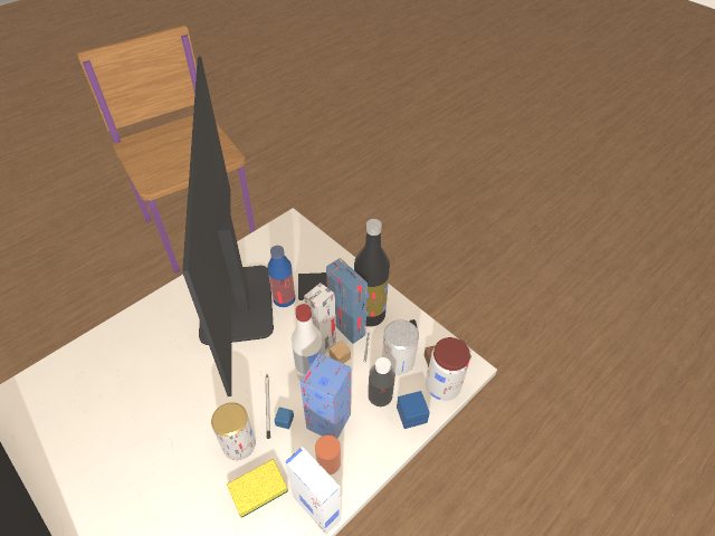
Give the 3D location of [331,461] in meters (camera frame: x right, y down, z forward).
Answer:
(-0.048, 0.357, 0.998)

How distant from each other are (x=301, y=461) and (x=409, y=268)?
162.5 cm

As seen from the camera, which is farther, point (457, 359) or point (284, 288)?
point (284, 288)

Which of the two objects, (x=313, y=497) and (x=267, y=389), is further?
(x=267, y=389)

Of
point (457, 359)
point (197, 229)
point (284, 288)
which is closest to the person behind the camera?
point (197, 229)

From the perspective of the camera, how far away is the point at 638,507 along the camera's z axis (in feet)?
5.85

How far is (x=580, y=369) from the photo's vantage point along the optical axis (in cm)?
211.9

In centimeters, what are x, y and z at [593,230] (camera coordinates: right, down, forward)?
(113.9, -18.0, 261.5)

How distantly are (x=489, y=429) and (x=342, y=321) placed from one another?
1.01m

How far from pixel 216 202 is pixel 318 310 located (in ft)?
1.02

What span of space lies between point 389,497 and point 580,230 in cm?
157.9

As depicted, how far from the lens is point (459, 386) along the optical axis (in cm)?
111.9

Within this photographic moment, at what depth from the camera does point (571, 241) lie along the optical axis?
8.415 feet

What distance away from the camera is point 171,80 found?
2.23 m

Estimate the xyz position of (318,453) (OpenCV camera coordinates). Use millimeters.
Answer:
(-71, 341, 995)

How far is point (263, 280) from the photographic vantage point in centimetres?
134.8

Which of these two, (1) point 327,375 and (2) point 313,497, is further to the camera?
(1) point 327,375

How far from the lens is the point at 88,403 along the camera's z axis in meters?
1.14

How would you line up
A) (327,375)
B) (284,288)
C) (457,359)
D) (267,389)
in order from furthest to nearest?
(284,288) → (267,389) → (457,359) → (327,375)

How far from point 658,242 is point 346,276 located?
2051mm

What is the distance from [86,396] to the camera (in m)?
1.15

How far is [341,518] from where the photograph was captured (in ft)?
3.25

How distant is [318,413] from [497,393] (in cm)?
120.4
